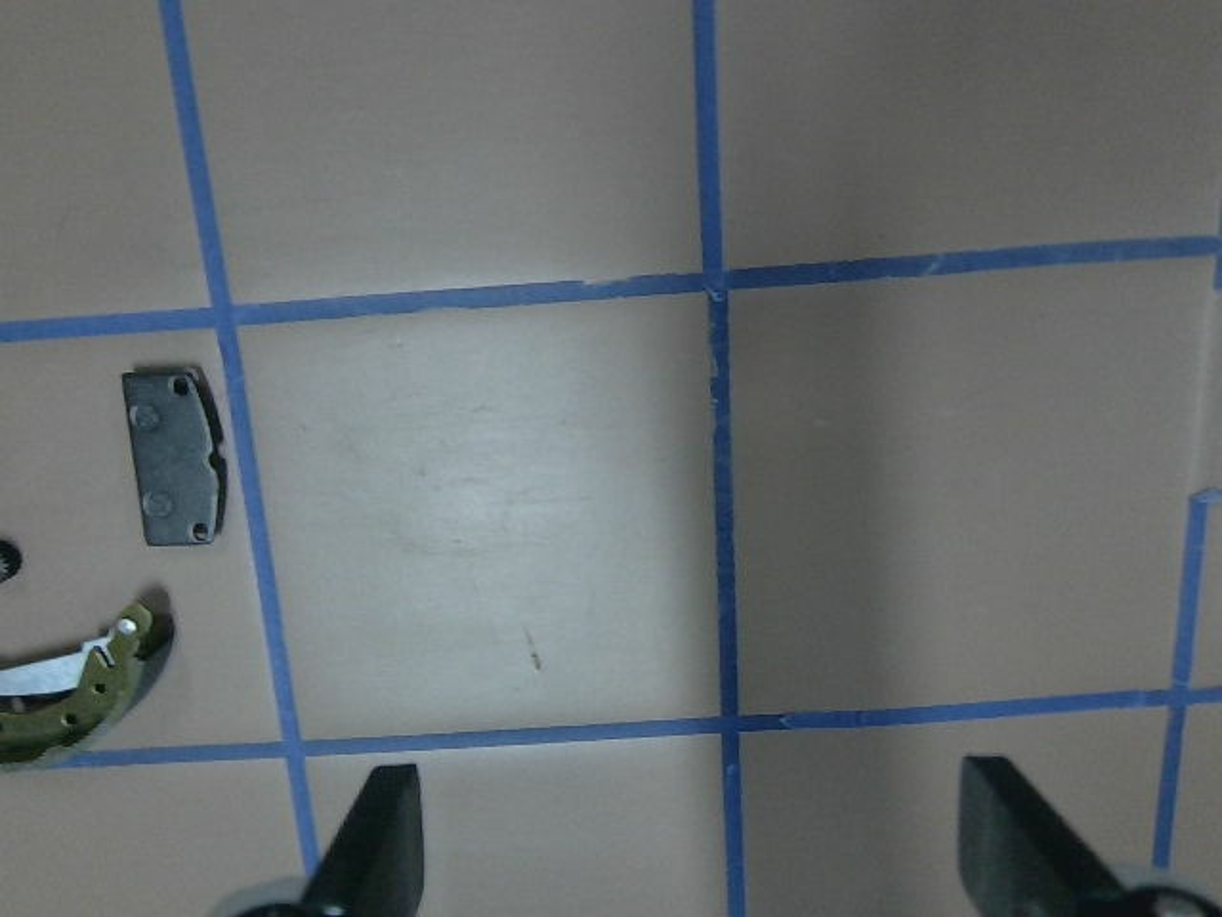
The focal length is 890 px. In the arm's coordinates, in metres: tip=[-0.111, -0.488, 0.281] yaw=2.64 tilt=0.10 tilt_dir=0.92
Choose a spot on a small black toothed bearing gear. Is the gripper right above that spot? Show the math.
Small black toothed bearing gear: at (10, 558)
Where the gripper would land: (651, 456)
Offset right in the image ≈ -0.335 m
Offset up in the image ≈ -0.047 m
Image right, in the arm's axes = (cos(yaw), sin(yaw)) = (cos(2.64), sin(2.64)) = (-0.877, 0.481)
Image up, in the arm's axes = (-sin(yaw), cos(yaw)) = (-0.481, -0.877)
Move = offset right * image right + offset up * image up = -0.335 * (-0.877, 0.481) + (-0.047) * (-0.481, -0.877) = (0.316, -0.120) m
Target = tip + move = (-0.111, -0.488) + (0.316, -0.120) = (0.205, -0.608) m
Distance to move = sqrt(0.316^2 + (-0.120)^2) = 0.338 m
Lined up (within 0.02 m)? 0.338 >= 0.02, so no
